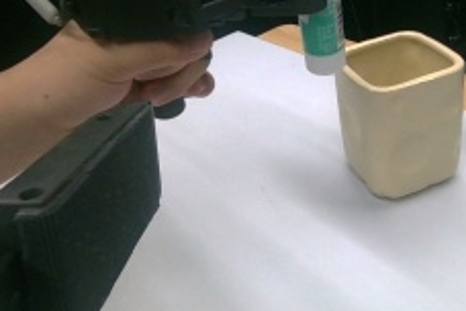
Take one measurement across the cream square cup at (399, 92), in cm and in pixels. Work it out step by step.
Actual size ≈ 13.4 cm
Opposite edges: (399, 33), (399, 197)
Size in pixels = 197 − 33 = 164 px
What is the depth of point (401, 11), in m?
1.647
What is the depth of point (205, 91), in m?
0.301
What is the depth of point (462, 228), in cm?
32.7
